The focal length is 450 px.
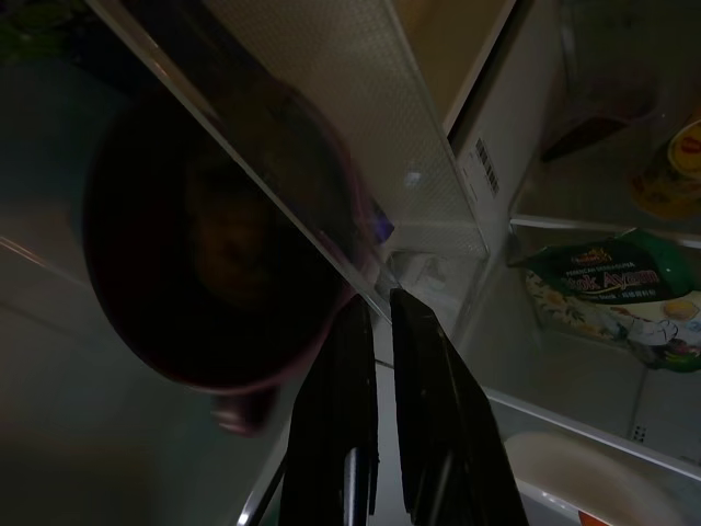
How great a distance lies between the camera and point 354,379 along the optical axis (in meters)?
0.08

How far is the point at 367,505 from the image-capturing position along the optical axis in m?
0.07

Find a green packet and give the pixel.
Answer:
[613, 301]
